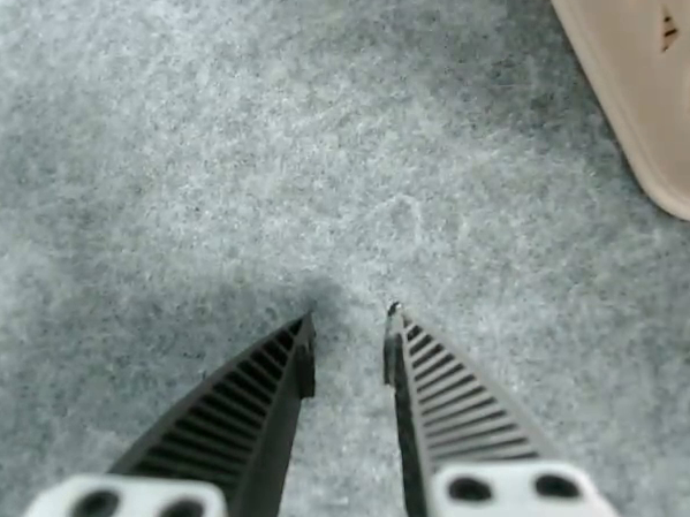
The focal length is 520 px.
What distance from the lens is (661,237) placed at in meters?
0.14

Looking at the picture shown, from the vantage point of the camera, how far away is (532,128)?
0.15m

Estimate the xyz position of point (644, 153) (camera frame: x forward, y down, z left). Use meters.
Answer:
(0.142, -0.028, -0.081)

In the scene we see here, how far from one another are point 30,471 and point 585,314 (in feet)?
0.55

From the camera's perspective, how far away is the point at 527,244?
5.71 inches

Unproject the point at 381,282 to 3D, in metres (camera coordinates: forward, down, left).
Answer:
(0.149, 0.007, -0.011)

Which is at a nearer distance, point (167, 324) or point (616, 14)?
point (616, 14)

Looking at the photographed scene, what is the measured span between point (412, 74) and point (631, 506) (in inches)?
5.16

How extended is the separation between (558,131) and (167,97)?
0.12 metres

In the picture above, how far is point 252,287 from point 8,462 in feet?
0.30

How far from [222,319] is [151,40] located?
9.5 centimetres

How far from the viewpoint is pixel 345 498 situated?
0.467 ft

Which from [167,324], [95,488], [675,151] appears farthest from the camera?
[167,324]

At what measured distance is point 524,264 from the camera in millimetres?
144

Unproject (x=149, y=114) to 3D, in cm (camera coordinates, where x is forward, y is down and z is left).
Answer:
(16.6, -4.6, 6.3)

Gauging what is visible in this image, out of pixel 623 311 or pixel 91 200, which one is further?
pixel 91 200

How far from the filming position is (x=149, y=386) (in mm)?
154

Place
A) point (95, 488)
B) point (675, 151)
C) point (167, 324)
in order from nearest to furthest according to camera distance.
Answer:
1. point (95, 488)
2. point (675, 151)
3. point (167, 324)

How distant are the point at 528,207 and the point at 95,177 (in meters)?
0.13

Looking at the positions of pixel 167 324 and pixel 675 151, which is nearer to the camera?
pixel 675 151

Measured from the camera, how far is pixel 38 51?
0.17 metres

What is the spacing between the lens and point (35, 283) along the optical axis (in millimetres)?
163

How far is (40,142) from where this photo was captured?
0.558ft
